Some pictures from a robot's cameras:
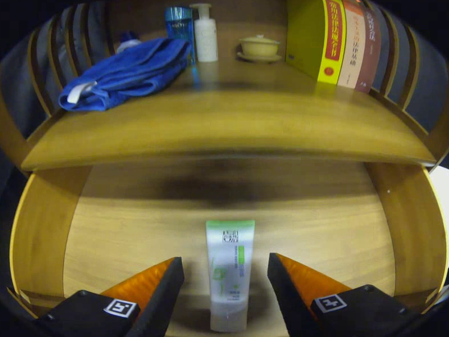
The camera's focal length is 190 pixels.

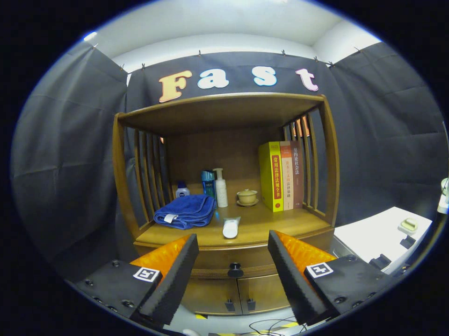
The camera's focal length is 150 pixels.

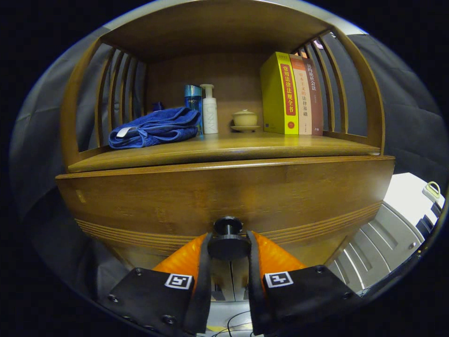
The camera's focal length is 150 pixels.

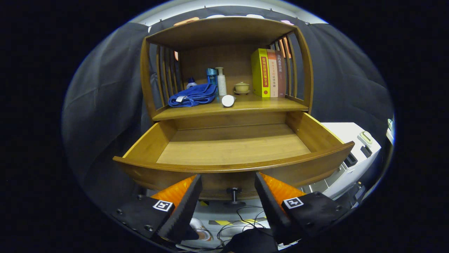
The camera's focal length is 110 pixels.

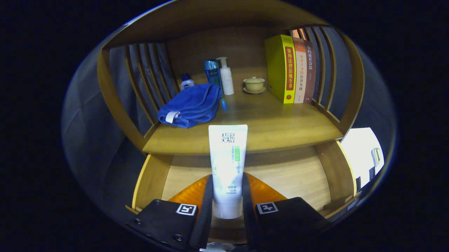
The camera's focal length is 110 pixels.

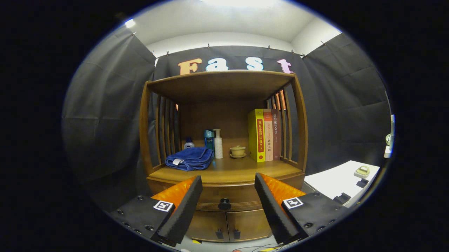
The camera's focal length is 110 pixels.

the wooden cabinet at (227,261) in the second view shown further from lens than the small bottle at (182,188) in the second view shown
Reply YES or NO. NO.
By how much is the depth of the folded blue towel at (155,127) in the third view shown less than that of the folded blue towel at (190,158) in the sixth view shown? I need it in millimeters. 189 mm.
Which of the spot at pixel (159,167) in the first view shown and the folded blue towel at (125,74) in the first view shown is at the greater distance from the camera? The spot at pixel (159,167) in the first view shown.
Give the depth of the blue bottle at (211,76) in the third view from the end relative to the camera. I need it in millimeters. Roughly 522 mm.
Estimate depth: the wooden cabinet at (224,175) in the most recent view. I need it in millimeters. Roughly 361 mm.
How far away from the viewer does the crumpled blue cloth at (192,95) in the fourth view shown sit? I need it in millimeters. Roughly 407 mm.
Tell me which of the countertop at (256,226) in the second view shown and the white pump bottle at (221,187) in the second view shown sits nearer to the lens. The countertop.
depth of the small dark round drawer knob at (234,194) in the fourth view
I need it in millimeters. Roughly 162 mm.
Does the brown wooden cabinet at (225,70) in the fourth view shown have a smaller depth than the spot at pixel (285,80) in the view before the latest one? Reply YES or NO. NO.
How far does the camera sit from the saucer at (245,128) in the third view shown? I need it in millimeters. Roughly 416 mm.
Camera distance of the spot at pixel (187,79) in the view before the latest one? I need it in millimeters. Roughly 409 mm.
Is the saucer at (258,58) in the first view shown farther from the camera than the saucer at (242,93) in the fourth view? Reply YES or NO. NO.
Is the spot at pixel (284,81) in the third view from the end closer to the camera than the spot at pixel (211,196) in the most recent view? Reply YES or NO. NO.
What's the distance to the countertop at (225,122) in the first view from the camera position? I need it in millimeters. Roughly 135 mm.
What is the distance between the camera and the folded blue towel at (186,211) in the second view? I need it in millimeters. Roughly 439 mm.
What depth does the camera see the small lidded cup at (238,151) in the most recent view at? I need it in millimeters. Roughly 578 mm.
